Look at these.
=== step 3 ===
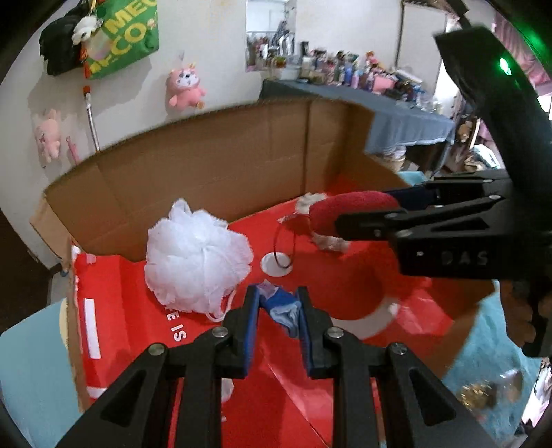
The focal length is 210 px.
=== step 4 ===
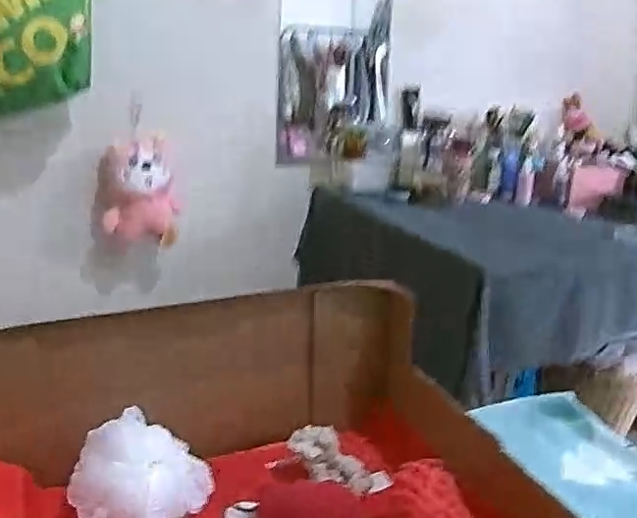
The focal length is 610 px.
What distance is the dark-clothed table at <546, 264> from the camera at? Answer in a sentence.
The range from the camera to the dark-clothed table at <546, 264> is 38.2in.
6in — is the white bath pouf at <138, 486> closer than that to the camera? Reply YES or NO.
NO.
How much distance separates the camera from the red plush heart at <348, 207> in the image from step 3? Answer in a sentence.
The depth of the red plush heart at <348, 207> in the image from step 3 is 5.6in.
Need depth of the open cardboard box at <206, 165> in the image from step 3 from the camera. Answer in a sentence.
The z-distance from the camera to the open cardboard box at <206, 165> in the image from step 3 is 7.2in.
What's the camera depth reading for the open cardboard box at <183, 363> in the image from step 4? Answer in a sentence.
The image puts the open cardboard box at <183, 363> in the image from step 4 at a depth of 17.3in.
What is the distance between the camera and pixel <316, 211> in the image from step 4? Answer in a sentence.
From where the picture was taken, pixel <316, 211> in the image from step 4 is about 57.6in away.
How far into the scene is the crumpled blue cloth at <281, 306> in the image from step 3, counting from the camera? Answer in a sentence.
The crumpled blue cloth at <281, 306> in the image from step 3 appears at a camera distance of 4.2in.
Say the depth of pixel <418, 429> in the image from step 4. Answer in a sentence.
Seen from the camera, pixel <418, 429> in the image from step 4 lies at a depth of 18.5in.
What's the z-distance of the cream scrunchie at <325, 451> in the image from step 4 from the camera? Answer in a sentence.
Looking through the camera, the cream scrunchie at <325, 451> in the image from step 4 is about 17.4in away.
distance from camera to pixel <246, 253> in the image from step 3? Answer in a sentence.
Along the camera's viewing axis, pixel <246, 253> in the image from step 3 is 7.2in out.
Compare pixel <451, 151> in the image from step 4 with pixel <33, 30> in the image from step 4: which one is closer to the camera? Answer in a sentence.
Between pixel <451, 151> in the image from step 4 and pixel <33, 30> in the image from step 4, the lens is nearest to pixel <33, 30> in the image from step 4.
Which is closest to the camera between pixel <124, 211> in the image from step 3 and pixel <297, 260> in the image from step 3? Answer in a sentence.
In the depth comparison of pixel <124, 211> in the image from step 3 and pixel <297, 260> in the image from step 3, the closer one is pixel <124, 211> in the image from step 3.
